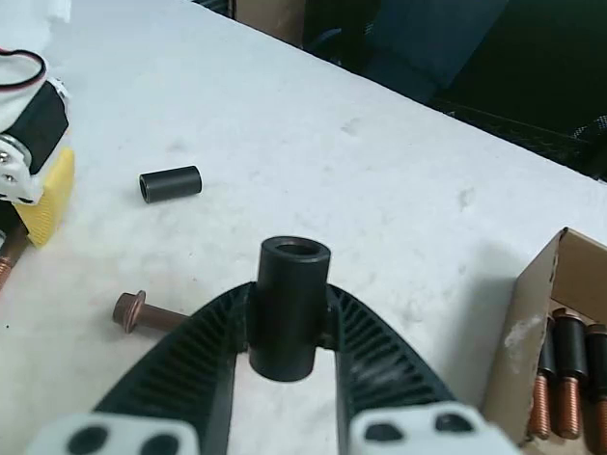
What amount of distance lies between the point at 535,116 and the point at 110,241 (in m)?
0.418

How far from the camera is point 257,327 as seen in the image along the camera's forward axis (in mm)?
126

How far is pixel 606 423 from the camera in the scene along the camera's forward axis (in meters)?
0.217

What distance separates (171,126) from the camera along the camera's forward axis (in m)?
0.323

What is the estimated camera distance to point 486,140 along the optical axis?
402mm

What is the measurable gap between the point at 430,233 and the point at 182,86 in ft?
0.759

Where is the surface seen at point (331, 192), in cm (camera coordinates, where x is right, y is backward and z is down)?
(2.0, -30.9, -2.5)

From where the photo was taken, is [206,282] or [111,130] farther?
[111,130]

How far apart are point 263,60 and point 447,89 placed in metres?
0.184

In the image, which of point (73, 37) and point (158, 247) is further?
point (73, 37)

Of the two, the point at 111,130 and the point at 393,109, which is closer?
the point at 111,130

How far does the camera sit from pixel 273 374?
0.413 feet

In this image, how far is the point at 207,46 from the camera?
417 mm

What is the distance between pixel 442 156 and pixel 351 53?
20.4cm

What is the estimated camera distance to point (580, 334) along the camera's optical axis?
245 millimetres

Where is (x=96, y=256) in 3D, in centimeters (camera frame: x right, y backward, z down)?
(-11.1, -23.4, 1.6)

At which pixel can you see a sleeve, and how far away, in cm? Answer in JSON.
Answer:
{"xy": [292, 281], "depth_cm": 11.9}

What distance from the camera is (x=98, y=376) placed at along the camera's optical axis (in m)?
0.192
